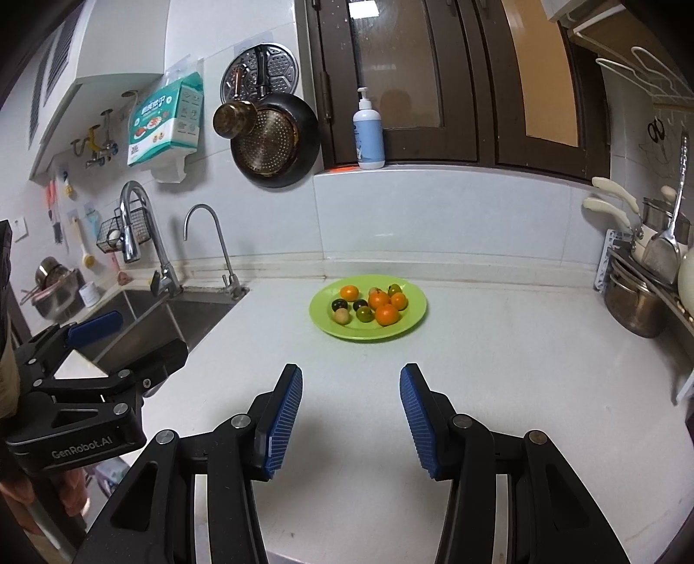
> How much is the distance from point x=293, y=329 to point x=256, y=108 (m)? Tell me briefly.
0.467 meters or so.
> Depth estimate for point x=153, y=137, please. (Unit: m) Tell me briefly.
The camera is 0.430 meters from point x=153, y=137.
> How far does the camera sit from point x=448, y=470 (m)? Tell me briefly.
Point x=448, y=470 sits about 0.061 meters away.
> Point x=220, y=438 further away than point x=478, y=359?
Nope.
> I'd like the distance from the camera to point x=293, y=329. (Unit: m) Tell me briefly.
It's 0.478 meters away.
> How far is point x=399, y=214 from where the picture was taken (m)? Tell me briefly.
Depth: 0.542 meters.
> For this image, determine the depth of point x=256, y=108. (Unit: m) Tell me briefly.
Point x=256, y=108 sits about 0.430 meters away.
